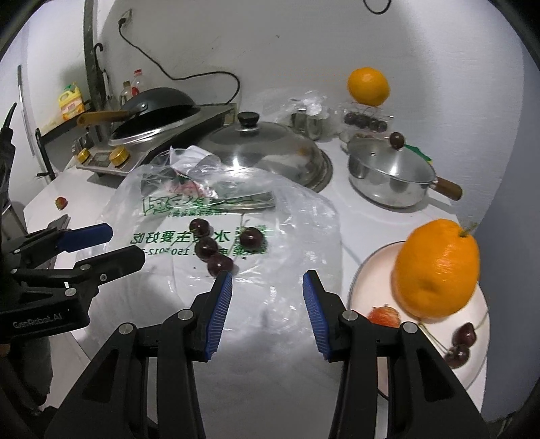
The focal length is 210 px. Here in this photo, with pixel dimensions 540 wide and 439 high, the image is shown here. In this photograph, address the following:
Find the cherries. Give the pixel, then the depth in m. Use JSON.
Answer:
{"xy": [206, 248], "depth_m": 0.221}

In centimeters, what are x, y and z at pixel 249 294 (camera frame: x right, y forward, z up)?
(-1.8, 19.9, -7.4)

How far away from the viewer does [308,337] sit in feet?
0.52

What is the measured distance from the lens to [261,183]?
0.24m

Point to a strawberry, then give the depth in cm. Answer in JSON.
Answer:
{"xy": [383, 316], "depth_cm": 13.7}

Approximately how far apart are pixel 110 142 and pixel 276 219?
1.515 ft

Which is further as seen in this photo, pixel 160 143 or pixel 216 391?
pixel 160 143

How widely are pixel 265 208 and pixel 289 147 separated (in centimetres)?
12.1

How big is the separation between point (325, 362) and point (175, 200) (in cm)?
28.8

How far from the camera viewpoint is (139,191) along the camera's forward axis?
241 millimetres

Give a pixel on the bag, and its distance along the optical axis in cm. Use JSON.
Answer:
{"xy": [297, 236], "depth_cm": 20.0}

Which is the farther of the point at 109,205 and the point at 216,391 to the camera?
the point at 109,205

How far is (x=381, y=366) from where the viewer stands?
0.13 m

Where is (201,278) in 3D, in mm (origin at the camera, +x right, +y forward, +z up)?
(-72, 214, -63)

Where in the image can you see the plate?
[479, 311]

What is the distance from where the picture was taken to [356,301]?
165mm

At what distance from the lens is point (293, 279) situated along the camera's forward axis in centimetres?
17.2

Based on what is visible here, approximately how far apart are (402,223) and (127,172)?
0.45 meters

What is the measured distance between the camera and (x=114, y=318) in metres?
0.16

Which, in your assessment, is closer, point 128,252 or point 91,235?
point 128,252

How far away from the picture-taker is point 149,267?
8.75 inches
